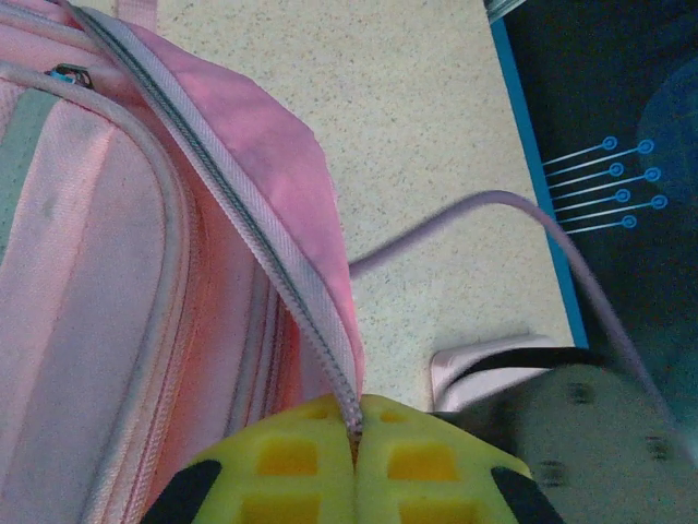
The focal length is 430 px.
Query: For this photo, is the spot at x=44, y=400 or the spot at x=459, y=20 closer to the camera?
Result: spot at x=44, y=400
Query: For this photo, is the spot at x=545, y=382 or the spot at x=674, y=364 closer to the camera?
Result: spot at x=545, y=382
